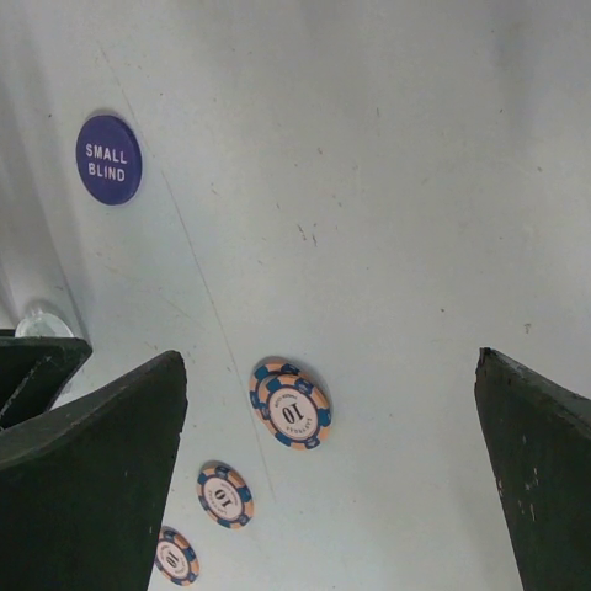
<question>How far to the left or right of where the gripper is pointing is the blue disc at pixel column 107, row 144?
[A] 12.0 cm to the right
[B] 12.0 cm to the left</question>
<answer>[B]</answer>
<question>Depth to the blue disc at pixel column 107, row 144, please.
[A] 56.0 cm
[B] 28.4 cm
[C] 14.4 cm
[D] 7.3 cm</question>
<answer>[B]</answer>
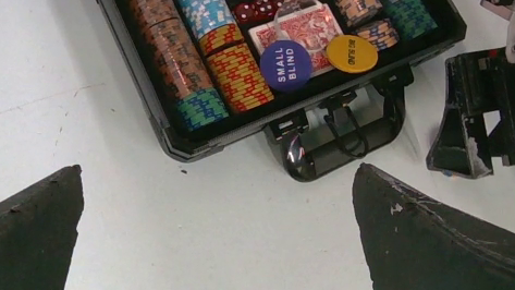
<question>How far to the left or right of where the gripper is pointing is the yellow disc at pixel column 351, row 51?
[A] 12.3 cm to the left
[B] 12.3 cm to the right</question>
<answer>[B]</answer>
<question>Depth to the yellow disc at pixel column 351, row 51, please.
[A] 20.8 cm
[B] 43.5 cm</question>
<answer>[B]</answer>
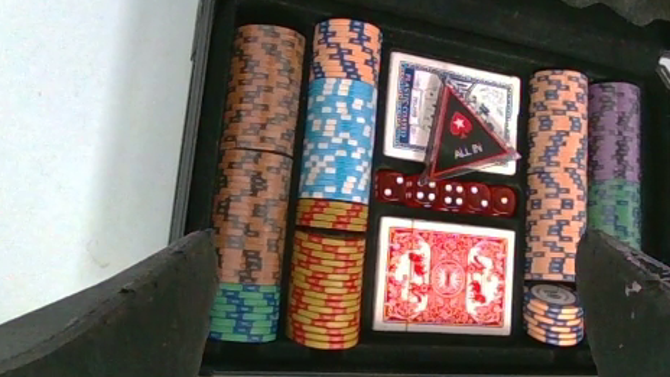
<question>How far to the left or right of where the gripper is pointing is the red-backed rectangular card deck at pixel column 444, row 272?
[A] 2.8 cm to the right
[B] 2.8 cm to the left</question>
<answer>[A]</answer>
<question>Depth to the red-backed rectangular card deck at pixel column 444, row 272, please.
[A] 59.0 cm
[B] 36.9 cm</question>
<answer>[B]</answer>
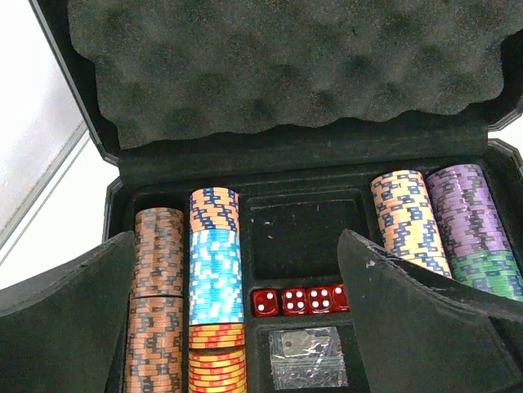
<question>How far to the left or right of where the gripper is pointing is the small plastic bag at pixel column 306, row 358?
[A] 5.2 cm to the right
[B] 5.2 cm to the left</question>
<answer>[A]</answer>
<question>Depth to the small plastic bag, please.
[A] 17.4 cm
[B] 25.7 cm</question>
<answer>[B]</answer>
